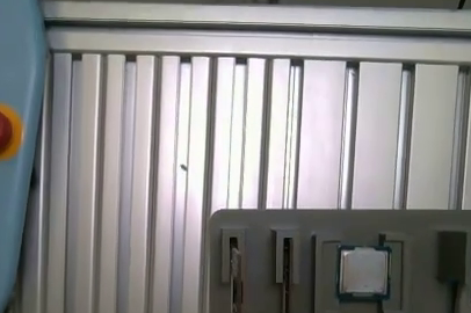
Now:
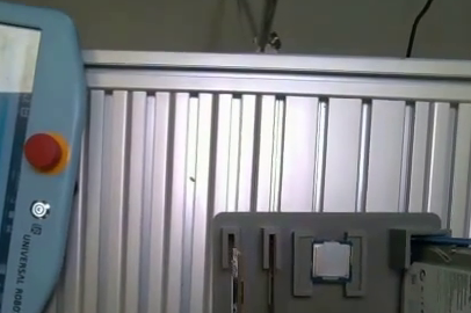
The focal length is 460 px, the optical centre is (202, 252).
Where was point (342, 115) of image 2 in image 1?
[377, 85]
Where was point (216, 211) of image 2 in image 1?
[214, 208]
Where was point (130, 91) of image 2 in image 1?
[104, 54]
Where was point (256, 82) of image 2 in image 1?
[266, 43]
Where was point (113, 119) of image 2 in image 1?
[82, 91]
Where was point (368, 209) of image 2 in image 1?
[410, 205]
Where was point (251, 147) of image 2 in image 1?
[259, 126]
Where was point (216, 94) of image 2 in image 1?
[214, 58]
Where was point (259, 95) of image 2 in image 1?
[269, 59]
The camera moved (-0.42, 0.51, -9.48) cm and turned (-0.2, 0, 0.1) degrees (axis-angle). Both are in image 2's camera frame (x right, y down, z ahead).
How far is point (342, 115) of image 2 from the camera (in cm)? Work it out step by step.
In image 1: (377, 85)
Lens distortion: small
Corrected for the turn = (377, 85) rotated by (0.2, 0, -0.1) degrees = (377, 83)
Disparity in x = 377 − 342 = 35 px
Pixels from centre = 377 − 202 = 175 px
Depth = (focal length × move right − pixels from centre × move ahead) / disparity = (460 × (-0.42) − 175 × (-9.48)) / 35 = (-193.2 − (-1659)) / 35 = 1465.8 / 35 = 41.9 cm
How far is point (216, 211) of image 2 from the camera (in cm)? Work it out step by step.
In image 1: (214, 208)
Lens distortion: small
Corrected for the turn = (214, 208) rotated by (0.2, 0, -0.1) degrees = (214, 206)
Disparity in y = 206 − 211 = -5 px, too small to triangulate
Estimated depth ≈ 42.9 cm
